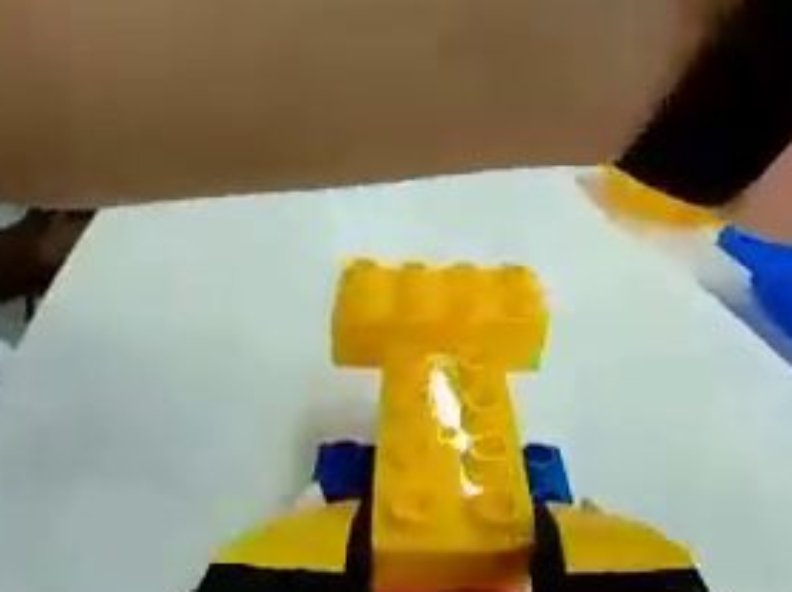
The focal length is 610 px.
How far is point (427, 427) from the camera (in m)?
0.124
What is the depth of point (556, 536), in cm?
9.5
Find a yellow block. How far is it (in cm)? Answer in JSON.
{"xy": [473, 313], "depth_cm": 17.1}
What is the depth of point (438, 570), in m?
0.100
